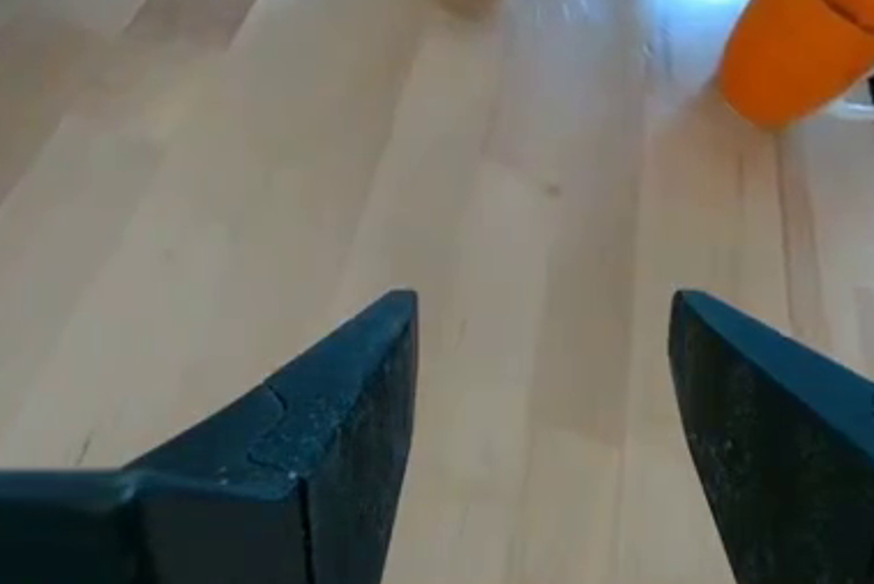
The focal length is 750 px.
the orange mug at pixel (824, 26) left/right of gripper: right
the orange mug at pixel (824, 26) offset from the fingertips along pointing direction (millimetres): 336
